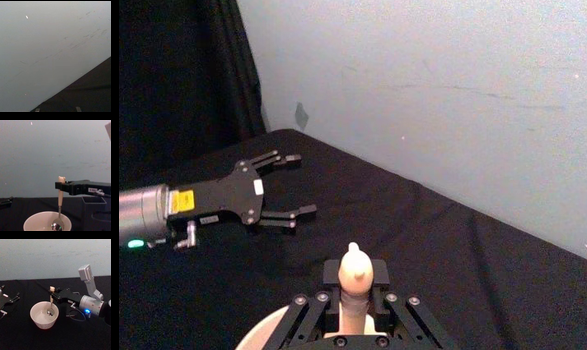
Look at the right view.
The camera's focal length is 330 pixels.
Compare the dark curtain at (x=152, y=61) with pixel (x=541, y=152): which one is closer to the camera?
pixel (x=541, y=152)
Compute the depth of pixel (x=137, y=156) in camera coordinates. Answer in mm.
approximately 812 mm
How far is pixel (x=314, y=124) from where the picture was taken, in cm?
approximately 76.5 cm
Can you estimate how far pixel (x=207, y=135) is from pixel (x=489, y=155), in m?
approximately 0.766 m
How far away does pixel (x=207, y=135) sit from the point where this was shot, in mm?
approximately 907 mm
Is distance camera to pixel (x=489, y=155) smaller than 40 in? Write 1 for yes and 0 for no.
1
